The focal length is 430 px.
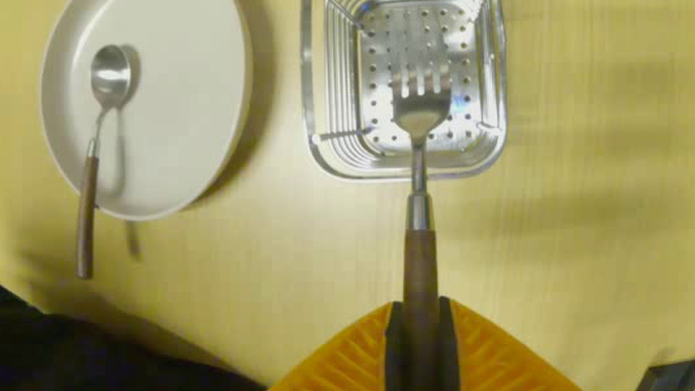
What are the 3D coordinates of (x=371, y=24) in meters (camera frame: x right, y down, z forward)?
(0.012, -0.116, 0.236)

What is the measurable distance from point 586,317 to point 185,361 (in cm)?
32.5

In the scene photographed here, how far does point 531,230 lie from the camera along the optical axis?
0.25 meters

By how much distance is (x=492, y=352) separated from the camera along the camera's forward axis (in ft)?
0.36

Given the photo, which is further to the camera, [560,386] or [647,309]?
[647,309]

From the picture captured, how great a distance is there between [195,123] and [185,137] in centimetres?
1.5

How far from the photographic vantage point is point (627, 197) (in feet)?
0.75

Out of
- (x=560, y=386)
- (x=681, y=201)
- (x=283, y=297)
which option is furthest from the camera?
(x=283, y=297)

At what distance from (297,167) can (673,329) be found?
12.07 inches

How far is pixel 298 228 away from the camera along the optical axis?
0.28 meters

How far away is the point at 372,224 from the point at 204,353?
204 mm

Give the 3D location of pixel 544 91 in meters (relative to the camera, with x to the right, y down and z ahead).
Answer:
(0.118, -0.070, 0.230)

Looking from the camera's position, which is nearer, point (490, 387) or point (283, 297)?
point (490, 387)

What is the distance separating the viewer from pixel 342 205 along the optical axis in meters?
0.27

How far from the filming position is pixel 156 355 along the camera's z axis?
1.122ft

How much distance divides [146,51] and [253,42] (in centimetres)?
9.0

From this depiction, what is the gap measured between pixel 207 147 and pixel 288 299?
0.13m

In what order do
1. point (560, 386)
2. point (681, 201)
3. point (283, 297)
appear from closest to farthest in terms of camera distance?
point (560, 386), point (681, 201), point (283, 297)

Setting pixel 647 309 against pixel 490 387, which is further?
pixel 647 309

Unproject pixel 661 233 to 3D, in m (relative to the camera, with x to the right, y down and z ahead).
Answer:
(0.205, 0.037, 0.228)

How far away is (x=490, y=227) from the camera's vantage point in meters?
0.25

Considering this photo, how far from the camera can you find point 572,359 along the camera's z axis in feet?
0.85

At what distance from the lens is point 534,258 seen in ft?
0.82
